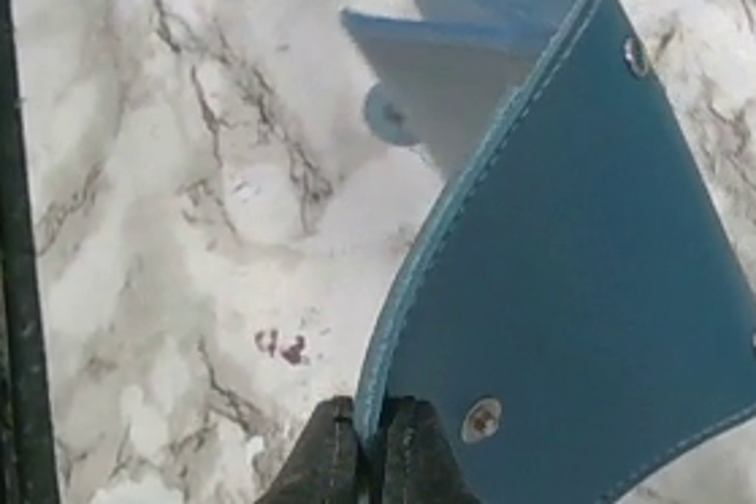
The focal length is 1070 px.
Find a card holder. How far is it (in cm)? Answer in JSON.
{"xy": [573, 321], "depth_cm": 16.3}
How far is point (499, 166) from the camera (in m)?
0.146
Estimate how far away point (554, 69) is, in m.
0.151
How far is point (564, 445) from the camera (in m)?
0.173
